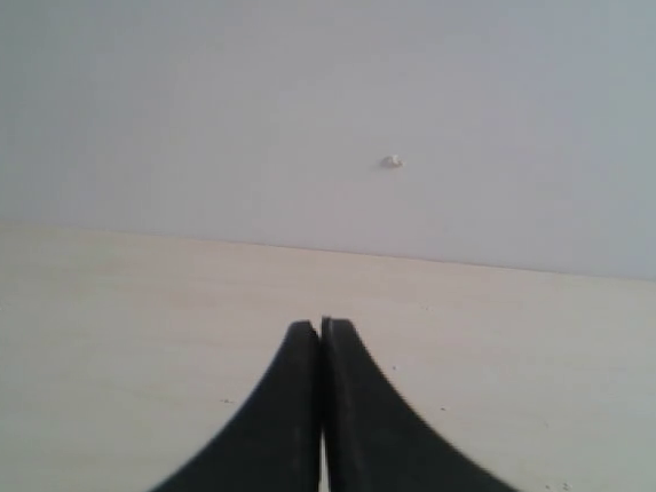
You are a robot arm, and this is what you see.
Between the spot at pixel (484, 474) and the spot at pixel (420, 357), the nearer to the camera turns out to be the spot at pixel (484, 474).
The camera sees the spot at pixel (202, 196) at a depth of 0.656 metres.
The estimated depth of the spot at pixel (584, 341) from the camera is 0.604 metres.
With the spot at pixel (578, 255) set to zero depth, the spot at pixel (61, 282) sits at -0.184 metres.
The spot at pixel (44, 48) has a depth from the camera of 0.560 metres.
